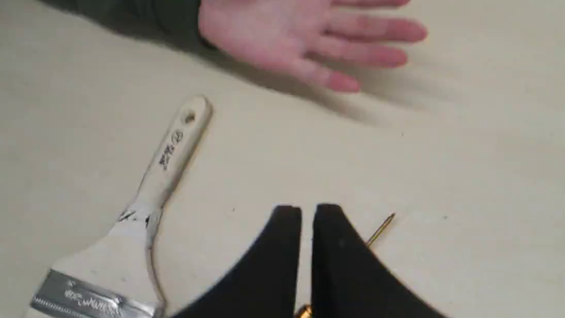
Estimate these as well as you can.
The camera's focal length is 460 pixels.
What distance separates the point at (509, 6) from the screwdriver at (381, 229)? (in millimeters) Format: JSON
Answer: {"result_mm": 221}
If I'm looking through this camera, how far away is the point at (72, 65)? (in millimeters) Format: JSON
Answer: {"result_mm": 449}
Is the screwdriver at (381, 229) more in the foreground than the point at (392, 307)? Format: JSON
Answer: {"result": false}
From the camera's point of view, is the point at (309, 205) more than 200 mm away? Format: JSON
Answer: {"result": true}
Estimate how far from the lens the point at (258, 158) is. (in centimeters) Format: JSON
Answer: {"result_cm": 36.2}
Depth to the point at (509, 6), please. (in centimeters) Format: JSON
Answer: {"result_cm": 37.5}
